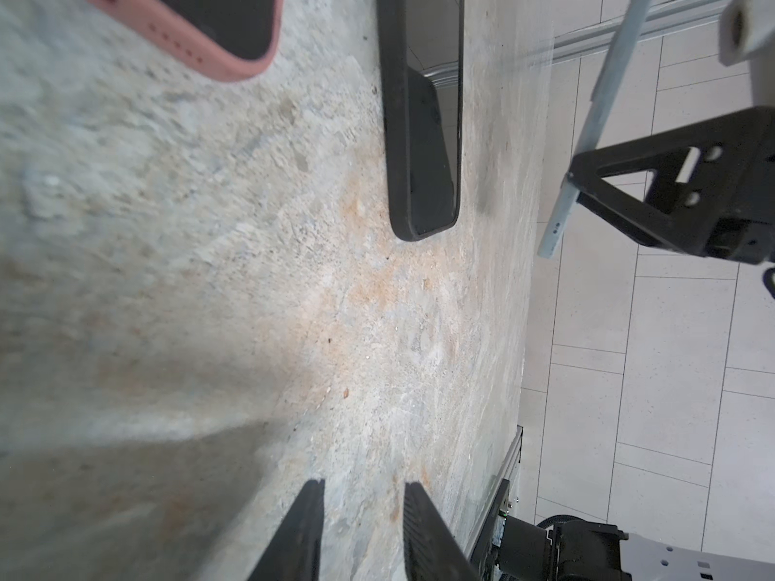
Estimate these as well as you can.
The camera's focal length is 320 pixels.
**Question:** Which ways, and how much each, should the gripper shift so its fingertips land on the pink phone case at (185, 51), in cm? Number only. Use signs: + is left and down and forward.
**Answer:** [3.5, -10.2, 1.9]

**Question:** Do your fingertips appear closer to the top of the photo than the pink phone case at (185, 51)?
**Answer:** no

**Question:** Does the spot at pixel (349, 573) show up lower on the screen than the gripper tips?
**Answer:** yes

